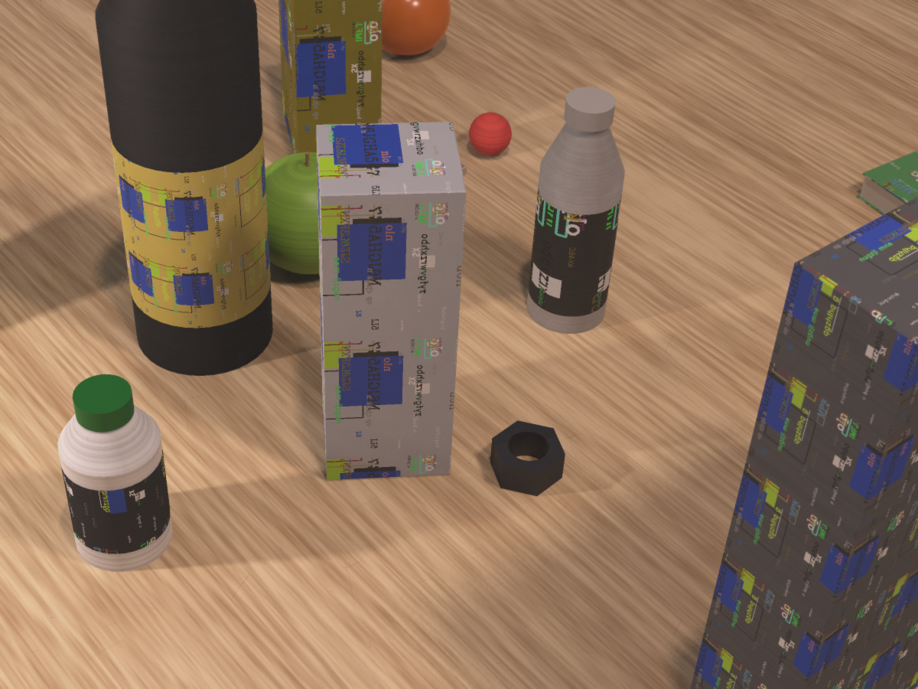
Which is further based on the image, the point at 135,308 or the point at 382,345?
the point at 135,308

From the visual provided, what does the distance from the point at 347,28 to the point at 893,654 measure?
562mm

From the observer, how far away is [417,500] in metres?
0.865

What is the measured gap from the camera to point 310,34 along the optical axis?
3.362 feet

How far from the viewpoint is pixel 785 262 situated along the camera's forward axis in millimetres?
1052

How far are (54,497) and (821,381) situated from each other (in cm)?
47.3

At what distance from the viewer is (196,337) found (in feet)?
3.005

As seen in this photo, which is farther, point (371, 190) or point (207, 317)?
point (207, 317)

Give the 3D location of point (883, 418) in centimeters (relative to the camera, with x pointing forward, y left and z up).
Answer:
(55.4, -15.9, -2.8)

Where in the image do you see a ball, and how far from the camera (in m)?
[489,133], 1.115 m

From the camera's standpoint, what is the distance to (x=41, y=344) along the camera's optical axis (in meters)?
0.952

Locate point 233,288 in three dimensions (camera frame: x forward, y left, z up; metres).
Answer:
(0.901, 0.137, 0.034)

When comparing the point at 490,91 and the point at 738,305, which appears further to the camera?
the point at 490,91

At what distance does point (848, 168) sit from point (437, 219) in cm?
50.6

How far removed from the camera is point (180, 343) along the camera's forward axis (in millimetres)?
920

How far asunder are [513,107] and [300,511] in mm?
463

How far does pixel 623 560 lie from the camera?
0.837 metres

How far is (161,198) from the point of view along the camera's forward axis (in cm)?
84.8
